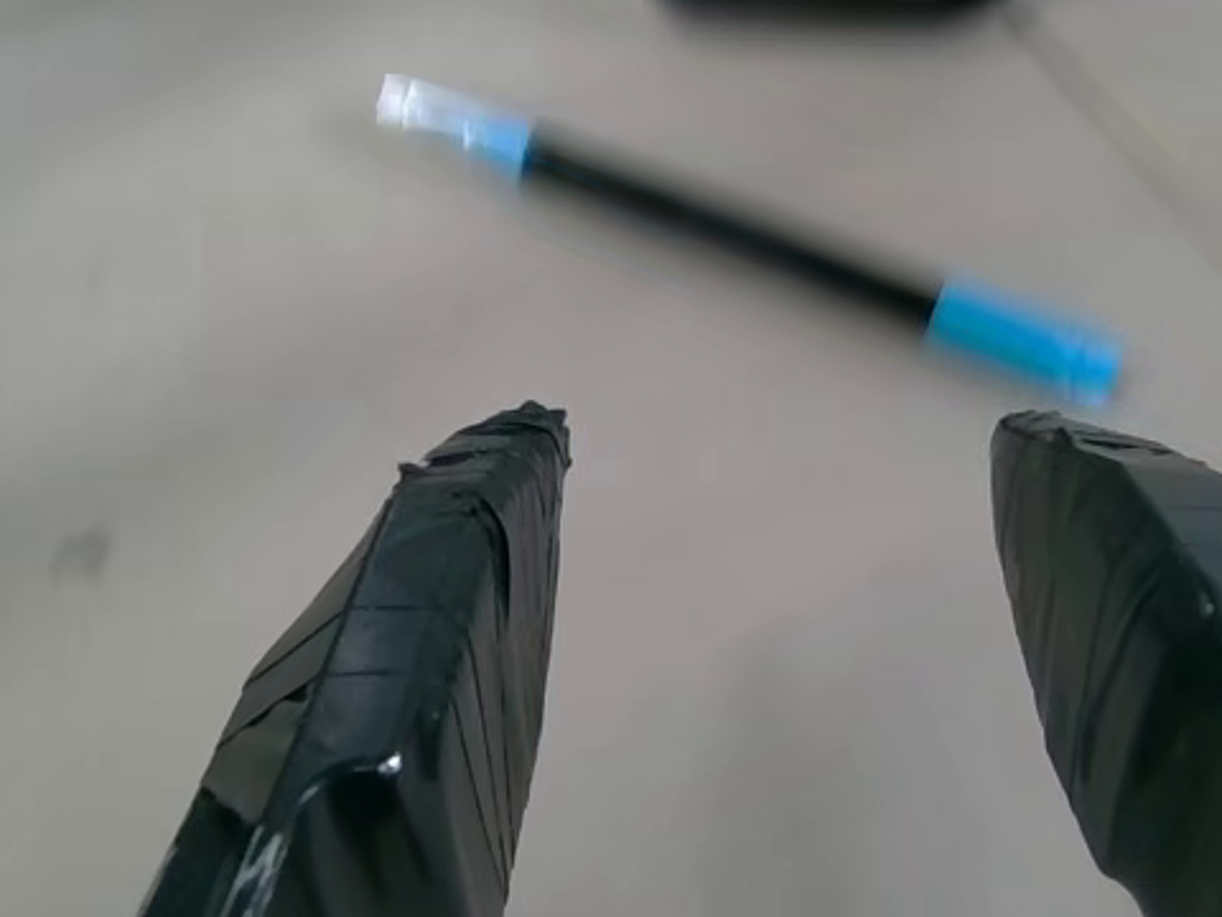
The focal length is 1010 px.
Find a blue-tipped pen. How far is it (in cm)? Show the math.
Position in the image: (963, 319)
Edge pixels: (381, 98), (1119, 377)
Size in the image = sqrt((1119 - 381)^2 + (377 - 98)^2) = 789 px
Real size ≈ 15.2 cm
Depth = focal length * real size / size in the image = 1010 * 15.2 / 789 = 19.5 cm
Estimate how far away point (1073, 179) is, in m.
0.200
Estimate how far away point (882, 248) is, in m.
0.189
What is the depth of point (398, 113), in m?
0.202
